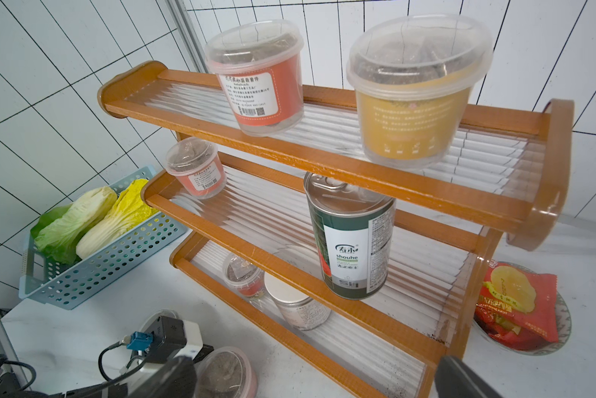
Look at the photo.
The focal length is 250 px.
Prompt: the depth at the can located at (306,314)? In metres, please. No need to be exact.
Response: 0.35 metres.

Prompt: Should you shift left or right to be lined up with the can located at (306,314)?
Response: Left.

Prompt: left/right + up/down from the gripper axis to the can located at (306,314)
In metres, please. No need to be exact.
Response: Left: 0.01 metres and down: 0.17 metres.

